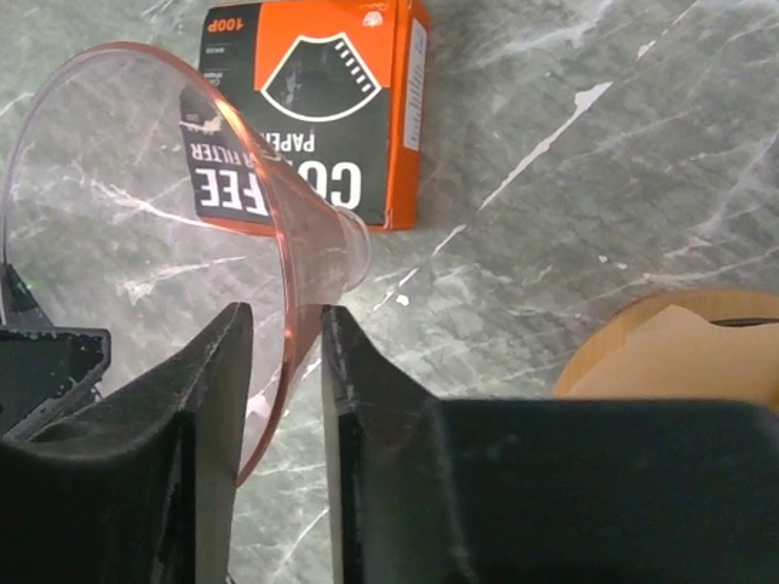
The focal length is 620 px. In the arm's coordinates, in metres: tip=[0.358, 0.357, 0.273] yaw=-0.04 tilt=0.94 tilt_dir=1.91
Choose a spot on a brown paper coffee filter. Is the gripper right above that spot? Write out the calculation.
Brown paper coffee filter: pixel (751, 356)
Where the gripper would land: (493, 259)
Error right in the image: about 0.099 m
Error up in the image: about -0.008 m
Image right, in the arm's axes = (cos(yaw), sin(yaw)) = (cos(-0.04), sin(-0.04)) = (0.999, -0.040)
Image up, in the arm's axes = (-sin(yaw), cos(yaw)) = (0.040, 0.999)
Move = error right * image right + error up * image up = 0.099 * (0.999, -0.040) + (-0.008) * (0.040, 0.999) = (0.099, -0.012) m
Goal = tip + move = (0.358, 0.357) + (0.099, -0.012) = (0.457, 0.345) m
Distance to move = sqrt(0.099^2 + (-0.012)^2) = 0.100 m
Lined up (within 0.02 m)? 0.100 >= 0.02, so no
